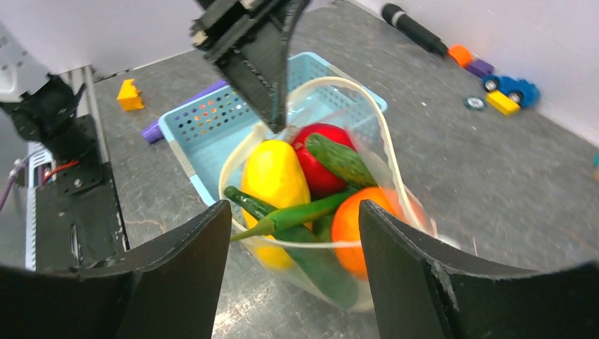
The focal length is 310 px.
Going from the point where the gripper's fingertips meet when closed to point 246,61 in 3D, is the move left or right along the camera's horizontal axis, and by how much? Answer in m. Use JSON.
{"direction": "left", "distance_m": 0.040}

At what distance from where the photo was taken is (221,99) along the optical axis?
1.684ft

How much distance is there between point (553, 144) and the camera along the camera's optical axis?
19.55 inches

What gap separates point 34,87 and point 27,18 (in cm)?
34.0

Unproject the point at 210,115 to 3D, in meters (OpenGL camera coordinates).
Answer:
(-0.149, 0.094, -0.520)

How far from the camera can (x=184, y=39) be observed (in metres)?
0.802

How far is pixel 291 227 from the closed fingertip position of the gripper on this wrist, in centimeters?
8.6

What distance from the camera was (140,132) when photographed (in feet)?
1.886

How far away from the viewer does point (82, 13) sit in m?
0.662

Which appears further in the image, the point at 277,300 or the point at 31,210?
the point at 31,210

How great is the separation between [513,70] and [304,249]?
0.598m

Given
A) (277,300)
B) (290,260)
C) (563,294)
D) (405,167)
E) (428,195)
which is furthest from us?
(405,167)

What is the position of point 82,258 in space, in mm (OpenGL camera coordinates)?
(-297, -122, -418)

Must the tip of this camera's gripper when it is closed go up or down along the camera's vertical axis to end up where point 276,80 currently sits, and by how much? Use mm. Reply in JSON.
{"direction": "up", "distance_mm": 93}

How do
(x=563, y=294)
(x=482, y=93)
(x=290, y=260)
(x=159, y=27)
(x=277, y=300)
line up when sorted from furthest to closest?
1. (x=159, y=27)
2. (x=482, y=93)
3. (x=277, y=300)
4. (x=290, y=260)
5. (x=563, y=294)

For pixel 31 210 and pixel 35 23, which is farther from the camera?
pixel 35 23

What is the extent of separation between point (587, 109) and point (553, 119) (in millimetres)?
44

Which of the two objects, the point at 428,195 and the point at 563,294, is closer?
the point at 563,294

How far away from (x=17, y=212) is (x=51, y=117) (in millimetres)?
165

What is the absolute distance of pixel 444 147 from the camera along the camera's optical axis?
50.6 cm

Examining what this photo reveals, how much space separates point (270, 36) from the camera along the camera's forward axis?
247 mm

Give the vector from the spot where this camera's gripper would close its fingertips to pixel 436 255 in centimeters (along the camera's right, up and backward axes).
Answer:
(3.9, -0.6, 6.8)

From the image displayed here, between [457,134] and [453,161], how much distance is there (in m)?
0.064

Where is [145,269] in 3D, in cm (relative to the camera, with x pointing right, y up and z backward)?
(-3.5, -2.2, -6.9)

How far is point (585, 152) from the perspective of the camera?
482 mm

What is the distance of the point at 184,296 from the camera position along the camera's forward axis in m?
0.087

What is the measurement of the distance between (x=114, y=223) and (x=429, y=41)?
2.304 feet
